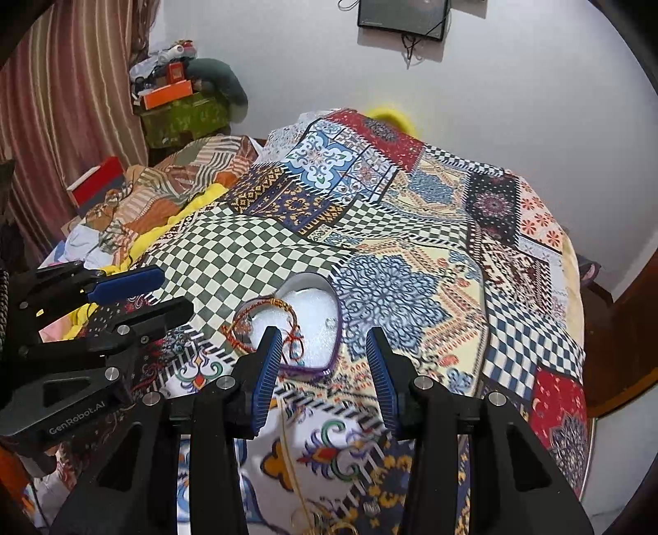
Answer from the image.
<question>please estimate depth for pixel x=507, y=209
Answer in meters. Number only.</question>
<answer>0.472</answer>
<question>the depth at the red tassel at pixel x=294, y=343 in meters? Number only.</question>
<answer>0.208</answer>
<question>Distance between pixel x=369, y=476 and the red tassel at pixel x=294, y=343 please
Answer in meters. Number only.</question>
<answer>0.124</answer>
